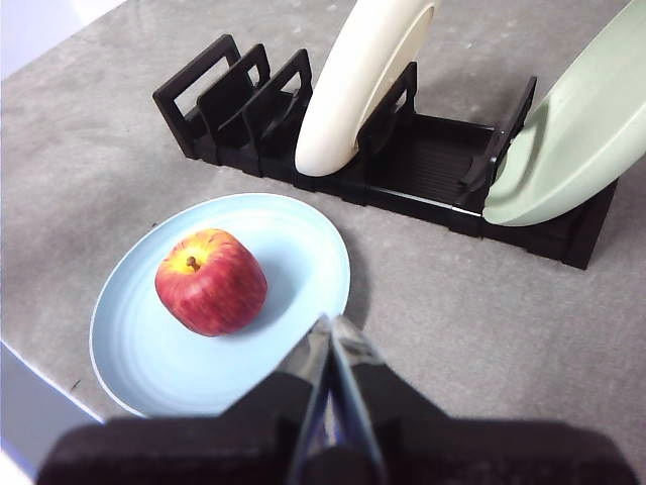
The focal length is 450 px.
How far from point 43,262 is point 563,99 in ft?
1.56

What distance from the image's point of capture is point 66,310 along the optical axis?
385mm

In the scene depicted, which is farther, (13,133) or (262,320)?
(13,133)

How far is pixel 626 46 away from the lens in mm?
314

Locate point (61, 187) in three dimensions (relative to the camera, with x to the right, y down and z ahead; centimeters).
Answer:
(-29.3, -5.8, 49.7)

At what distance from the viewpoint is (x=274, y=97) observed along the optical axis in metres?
0.42

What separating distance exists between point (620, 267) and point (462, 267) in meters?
0.10

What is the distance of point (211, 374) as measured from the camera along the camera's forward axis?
318 millimetres

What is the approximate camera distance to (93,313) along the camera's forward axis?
0.34 m

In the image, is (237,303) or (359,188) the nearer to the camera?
(237,303)

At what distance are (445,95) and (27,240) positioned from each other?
0.45 m

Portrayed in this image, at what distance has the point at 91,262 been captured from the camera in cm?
41.6

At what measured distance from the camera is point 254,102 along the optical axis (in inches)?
15.88

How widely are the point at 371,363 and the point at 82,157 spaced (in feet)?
1.74

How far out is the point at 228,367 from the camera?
0.32 meters

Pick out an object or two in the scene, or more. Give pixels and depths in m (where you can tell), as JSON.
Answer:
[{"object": "counter", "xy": [473, 303], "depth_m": 0.321}, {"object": "pale green plate", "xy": [576, 141]}, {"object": "blue plate", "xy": [304, 253], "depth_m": 0.369}]

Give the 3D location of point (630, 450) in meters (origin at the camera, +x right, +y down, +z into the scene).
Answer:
(0.164, 0.115, 0.249)

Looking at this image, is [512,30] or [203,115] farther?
[512,30]
